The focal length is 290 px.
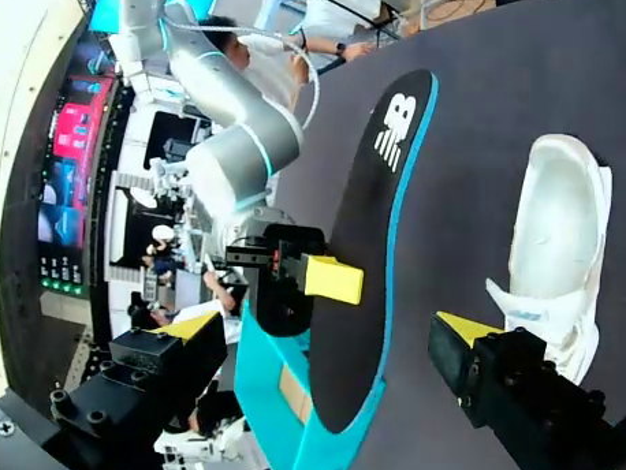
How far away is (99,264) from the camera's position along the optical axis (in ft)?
18.253

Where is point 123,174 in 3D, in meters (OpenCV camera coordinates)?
(-4.471, -1.303, 5.631)

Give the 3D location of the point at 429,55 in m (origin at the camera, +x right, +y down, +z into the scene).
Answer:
(0.208, -0.319, 0.414)

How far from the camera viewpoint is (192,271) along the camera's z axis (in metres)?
2.157

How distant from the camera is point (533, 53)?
0.796 feet

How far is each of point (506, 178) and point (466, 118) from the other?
0.382ft

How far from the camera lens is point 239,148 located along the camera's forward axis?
37.0cm

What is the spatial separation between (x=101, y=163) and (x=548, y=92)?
7.416 metres

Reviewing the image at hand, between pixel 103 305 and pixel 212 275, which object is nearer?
pixel 212 275

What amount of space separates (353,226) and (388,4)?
2.127 metres

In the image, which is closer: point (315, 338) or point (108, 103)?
point (315, 338)

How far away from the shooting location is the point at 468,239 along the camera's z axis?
34.2 centimetres

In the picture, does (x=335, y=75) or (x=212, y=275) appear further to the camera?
(x=212, y=275)

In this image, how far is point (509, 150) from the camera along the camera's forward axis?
29.2 cm

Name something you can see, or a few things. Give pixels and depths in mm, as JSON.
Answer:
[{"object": "insole", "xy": [373, 228], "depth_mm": 168}]

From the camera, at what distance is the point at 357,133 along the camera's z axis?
591mm

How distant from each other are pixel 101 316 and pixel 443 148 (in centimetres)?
803.1

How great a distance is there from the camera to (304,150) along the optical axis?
2.672ft
